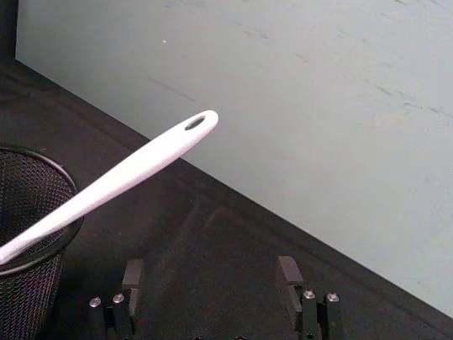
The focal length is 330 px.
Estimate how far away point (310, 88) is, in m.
0.62
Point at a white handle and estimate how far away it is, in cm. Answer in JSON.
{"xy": [170, 146], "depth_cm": 14.5}
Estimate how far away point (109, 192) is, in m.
0.15
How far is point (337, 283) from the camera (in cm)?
34.3
